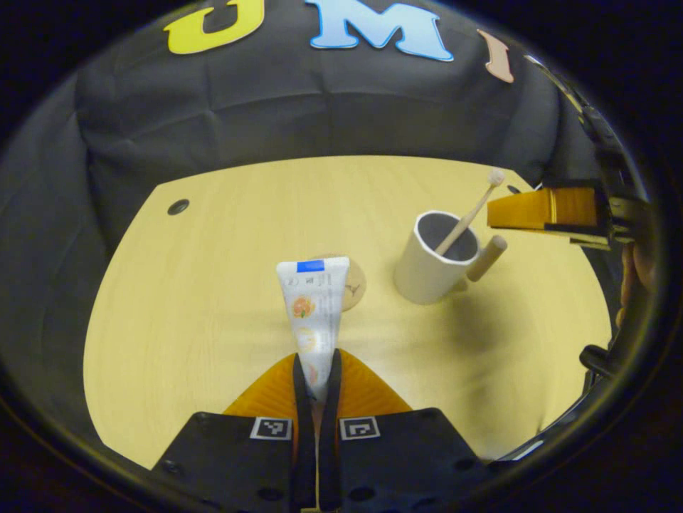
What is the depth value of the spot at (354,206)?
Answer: Approximately 49.6 centimeters.
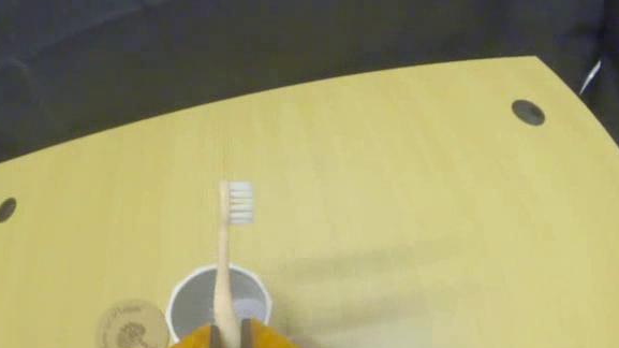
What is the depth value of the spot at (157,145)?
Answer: Approximately 49.3 centimeters.
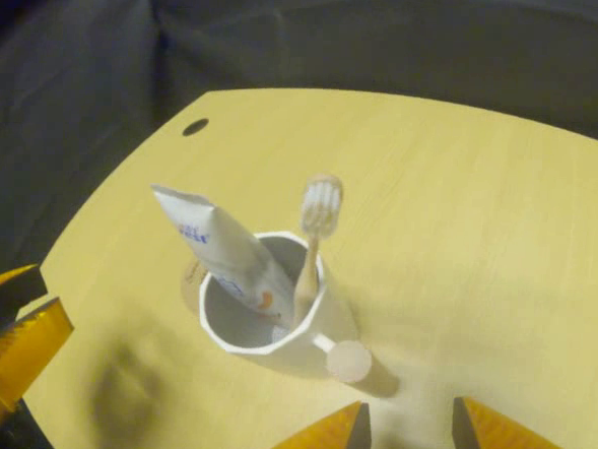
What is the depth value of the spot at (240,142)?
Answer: Approximately 48.4 centimeters.
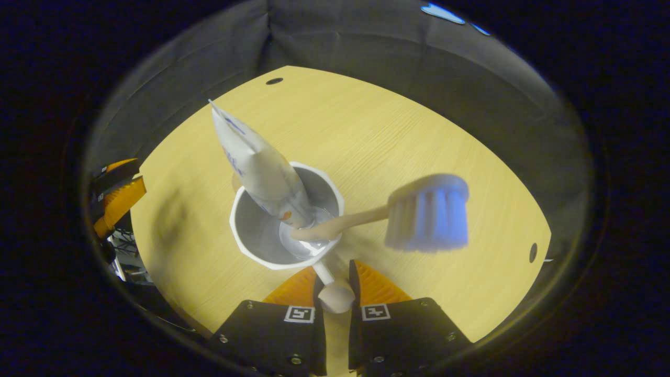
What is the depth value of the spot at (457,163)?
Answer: Approximately 24.1 centimeters.
